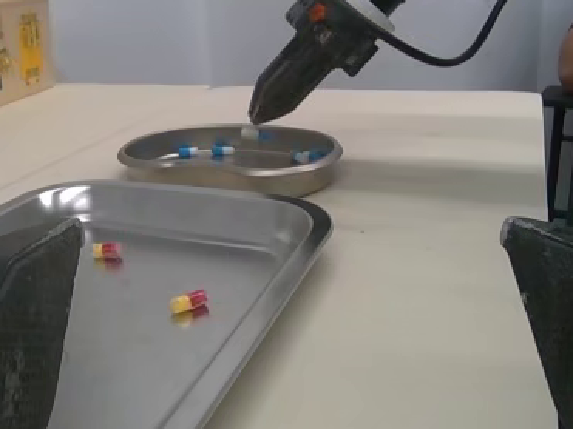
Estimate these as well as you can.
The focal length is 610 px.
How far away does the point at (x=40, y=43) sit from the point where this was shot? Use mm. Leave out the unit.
793
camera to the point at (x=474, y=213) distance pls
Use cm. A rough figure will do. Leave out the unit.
38
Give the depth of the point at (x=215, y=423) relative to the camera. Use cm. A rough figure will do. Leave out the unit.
22
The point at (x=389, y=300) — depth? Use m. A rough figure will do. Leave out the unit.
0.30
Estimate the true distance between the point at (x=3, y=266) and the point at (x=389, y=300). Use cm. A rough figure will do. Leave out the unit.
24
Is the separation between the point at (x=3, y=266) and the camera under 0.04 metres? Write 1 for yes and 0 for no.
0
